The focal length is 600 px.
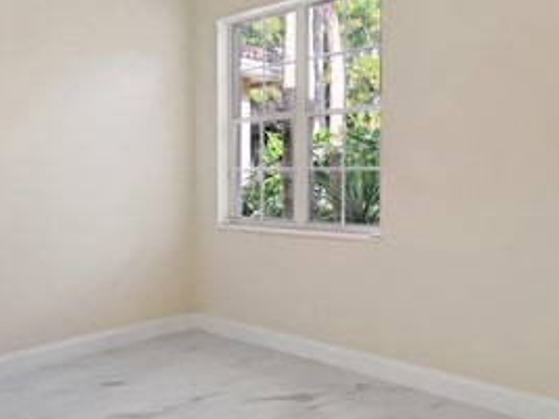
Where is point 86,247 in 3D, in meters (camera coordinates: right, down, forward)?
(-1.26, 0.24, 3.77)

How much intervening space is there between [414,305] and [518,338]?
1.74 feet

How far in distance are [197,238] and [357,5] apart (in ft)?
6.62

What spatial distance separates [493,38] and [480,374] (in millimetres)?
1676

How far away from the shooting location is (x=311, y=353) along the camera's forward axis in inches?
152

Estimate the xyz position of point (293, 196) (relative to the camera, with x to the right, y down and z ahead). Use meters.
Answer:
(0.07, -0.10, 4.10)

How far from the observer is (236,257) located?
14.0 ft

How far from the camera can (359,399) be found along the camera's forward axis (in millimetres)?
3267

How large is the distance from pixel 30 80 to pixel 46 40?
283mm

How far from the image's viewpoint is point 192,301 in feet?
14.9

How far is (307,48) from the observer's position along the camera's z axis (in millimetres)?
3969

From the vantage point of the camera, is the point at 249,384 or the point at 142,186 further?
the point at 142,186

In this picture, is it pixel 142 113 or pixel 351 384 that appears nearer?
pixel 351 384

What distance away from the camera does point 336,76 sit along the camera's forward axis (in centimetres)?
385

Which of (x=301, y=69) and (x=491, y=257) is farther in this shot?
(x=301, y=69)

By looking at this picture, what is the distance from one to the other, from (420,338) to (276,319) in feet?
3.29

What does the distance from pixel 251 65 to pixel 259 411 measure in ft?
7.93

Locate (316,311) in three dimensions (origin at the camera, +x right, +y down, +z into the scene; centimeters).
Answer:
(20, 62, 385)

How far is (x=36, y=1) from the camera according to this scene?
340 cm

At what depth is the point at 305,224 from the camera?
159 inches

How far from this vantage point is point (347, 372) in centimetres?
368
